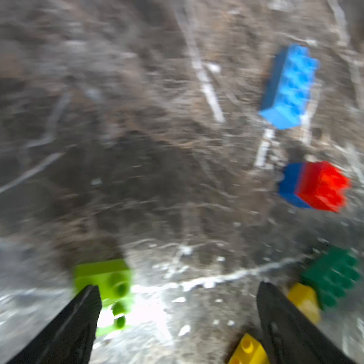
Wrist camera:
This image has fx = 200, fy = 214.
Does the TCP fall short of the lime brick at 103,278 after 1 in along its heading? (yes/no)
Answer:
no
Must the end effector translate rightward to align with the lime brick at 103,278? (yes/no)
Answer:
no
